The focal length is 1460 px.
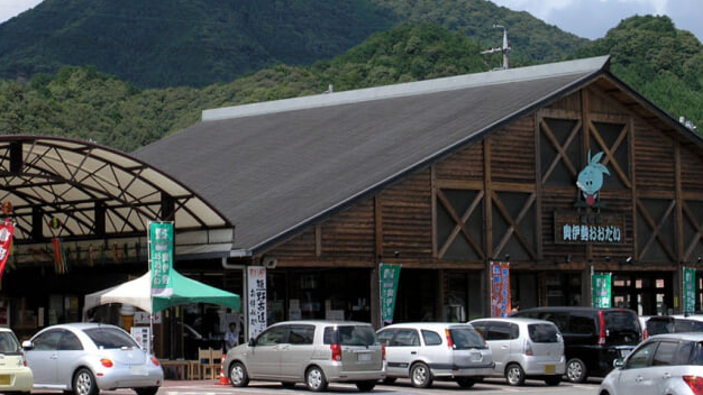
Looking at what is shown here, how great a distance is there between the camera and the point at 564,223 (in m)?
45.8

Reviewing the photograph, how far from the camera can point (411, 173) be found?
41751 mm

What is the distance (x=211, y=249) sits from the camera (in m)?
38.9

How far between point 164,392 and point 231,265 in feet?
22.8

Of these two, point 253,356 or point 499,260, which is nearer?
point 253,356

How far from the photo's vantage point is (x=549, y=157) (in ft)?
151

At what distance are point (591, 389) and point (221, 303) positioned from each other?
9477 millimetres

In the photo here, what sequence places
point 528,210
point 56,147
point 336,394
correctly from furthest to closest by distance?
point 528,210, point 56,147, point 336,394

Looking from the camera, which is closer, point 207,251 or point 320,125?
point 207,251

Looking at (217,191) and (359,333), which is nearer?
(359,333)

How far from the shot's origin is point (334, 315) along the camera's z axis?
43804mm

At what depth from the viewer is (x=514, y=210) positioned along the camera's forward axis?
148ft

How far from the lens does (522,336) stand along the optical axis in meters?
34.8

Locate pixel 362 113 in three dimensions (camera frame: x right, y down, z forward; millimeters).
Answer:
(371, -2937, 51294)

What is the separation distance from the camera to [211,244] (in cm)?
3910

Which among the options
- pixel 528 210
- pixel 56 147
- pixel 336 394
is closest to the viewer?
pixel 336 394

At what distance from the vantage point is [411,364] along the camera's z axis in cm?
3460

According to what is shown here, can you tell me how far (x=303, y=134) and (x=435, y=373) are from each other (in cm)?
1834

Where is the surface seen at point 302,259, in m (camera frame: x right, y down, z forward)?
(-1.31, 1.66, 39.01)

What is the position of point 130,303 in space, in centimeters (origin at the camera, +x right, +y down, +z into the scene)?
(-547, 263, 3598)

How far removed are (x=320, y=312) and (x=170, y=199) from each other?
704 cm

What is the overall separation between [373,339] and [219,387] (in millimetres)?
4177

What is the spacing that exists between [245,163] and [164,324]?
9778 millimetres
